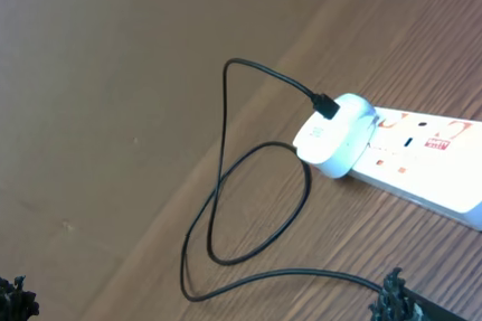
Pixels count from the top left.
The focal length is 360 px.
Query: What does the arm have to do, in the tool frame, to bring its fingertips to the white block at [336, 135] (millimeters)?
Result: right by 109, down by 29, forward by 209
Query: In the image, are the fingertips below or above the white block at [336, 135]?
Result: Below.
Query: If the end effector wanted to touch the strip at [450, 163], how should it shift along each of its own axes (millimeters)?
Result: right by 159, down by 23, forward by 141
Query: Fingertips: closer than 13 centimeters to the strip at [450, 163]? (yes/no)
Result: No.
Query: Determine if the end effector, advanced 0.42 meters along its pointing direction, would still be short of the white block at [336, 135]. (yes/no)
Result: No.
